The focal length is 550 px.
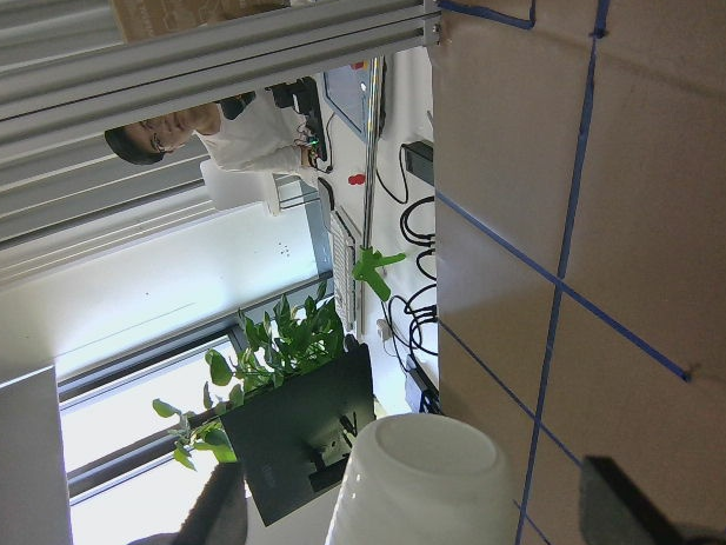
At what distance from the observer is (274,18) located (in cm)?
50.8

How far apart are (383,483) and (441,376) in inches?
31.95

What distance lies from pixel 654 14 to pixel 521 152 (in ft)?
0.635

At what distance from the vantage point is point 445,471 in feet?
0.593

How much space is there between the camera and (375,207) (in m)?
1.148

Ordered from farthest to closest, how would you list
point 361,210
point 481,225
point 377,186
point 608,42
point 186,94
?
1. point 361,210
2. point 377,186
3. point 481,225
4. point 186,94
5. point 608,42

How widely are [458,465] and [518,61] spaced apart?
0.437 m

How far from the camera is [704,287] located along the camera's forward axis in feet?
1.384

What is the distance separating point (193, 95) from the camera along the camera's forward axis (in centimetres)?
50.4

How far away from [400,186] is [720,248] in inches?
25.61

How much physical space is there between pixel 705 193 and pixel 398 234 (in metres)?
0.726

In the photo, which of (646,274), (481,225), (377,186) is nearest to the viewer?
(646,274)

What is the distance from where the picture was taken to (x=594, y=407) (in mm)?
607

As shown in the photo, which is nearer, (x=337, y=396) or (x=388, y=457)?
(x=388, y=457)

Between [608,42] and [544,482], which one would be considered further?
[544,482]

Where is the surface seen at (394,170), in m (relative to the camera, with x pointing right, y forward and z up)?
(0.058, 1.000, 0.187)

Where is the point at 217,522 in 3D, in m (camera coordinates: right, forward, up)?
(-0.031, 0.118, -0.054)

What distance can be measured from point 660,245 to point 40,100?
0.521 meters

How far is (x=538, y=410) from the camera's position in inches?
28.25

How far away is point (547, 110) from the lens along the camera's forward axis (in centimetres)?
50.3

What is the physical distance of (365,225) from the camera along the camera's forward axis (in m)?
1.009

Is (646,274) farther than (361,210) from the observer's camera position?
No

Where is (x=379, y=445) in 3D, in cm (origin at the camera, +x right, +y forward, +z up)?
(0.6, 19.1, -6.0)
